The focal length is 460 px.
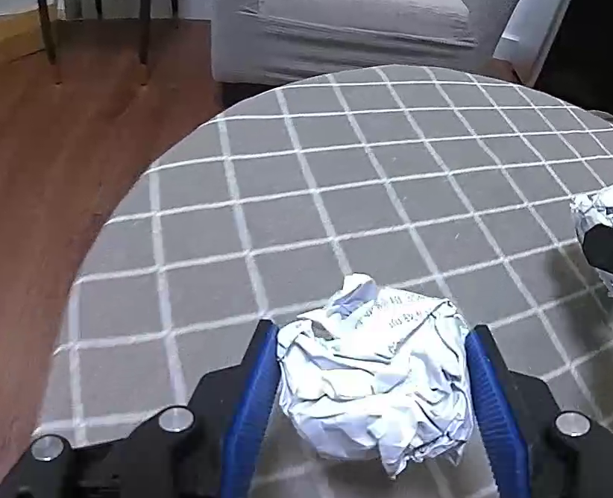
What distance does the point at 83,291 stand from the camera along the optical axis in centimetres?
18.1

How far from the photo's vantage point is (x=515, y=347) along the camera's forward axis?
18.4 centimetres

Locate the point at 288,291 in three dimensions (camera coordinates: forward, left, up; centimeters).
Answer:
(19.4, 0.8, -1.8)

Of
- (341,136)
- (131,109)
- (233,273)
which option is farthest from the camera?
(131,109)

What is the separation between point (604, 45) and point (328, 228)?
60.15 inches

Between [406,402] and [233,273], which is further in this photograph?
[233,273]

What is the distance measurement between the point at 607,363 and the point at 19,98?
1459 mm

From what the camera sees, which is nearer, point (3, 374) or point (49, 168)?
point (3, 374)

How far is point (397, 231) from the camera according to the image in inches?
8.73

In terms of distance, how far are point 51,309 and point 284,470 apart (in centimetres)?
74.3

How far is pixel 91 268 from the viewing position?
7.44 inches

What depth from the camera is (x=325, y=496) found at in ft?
0.46

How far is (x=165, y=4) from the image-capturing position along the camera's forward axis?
4.688 feet

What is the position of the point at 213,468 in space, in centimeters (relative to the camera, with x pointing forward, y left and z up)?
(7.2, 1.7, -3.8)

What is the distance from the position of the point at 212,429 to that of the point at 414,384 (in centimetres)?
4.5

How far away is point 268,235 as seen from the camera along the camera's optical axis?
0.21 m

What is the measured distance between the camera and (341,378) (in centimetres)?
10.0

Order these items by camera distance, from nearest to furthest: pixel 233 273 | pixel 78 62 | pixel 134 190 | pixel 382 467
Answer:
pixel 382 467 < pixel 233 273 < pixel 134 190 < pixel 78 62

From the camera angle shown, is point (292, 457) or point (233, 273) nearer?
point (292, 457)

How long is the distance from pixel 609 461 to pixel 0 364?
85.1cm

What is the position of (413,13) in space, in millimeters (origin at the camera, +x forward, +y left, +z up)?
(890, -223, 517)

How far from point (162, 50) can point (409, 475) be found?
145.6cm

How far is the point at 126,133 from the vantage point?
41.19 inches
